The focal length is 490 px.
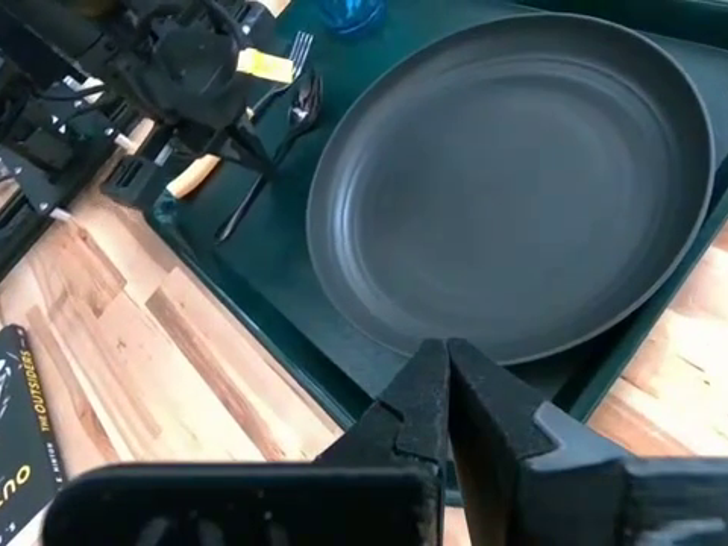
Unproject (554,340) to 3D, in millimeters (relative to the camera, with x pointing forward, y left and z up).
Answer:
(253, -101, -36)

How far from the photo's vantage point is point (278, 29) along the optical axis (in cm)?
53.2

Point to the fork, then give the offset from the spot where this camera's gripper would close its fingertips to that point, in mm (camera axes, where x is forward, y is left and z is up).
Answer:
(301, 49), offset (384, 81, 240)

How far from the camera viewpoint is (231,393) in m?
0.370

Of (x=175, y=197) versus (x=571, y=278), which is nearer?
(x=571, y=278)

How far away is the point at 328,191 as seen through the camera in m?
0.364

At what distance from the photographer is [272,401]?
34.9 cm

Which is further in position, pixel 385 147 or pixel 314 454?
pixel 385 147

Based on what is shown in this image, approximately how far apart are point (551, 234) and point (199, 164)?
34.4cm

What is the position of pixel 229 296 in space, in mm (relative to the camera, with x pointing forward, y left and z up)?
(395, 104, -18)

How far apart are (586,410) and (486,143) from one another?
0.638 ft

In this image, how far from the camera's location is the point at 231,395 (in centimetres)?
37.0

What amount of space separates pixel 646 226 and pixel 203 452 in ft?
1.076

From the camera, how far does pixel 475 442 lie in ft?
0.252

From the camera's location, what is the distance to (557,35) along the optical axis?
32.9cm

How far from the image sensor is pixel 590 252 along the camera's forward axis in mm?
280

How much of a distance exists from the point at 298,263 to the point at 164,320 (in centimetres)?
13.7

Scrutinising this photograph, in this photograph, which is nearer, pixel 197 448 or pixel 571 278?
pixel 571 278
